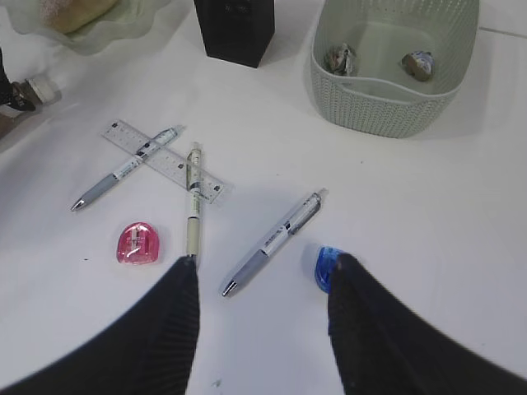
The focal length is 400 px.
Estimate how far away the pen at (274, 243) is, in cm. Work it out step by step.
Real size ≈ 14.6 cm
Edge pixels: (223, 295), (323, 194)
Size in pixels = √((323 - 223)² + (295 - 194)²) = 142 px
Distance from the camera = focal length × real size / size in pixels = 400 × 14.6 / 142 = 41.1 cm
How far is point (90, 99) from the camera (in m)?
0.506
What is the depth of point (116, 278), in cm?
39.8
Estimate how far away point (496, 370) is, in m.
0.066
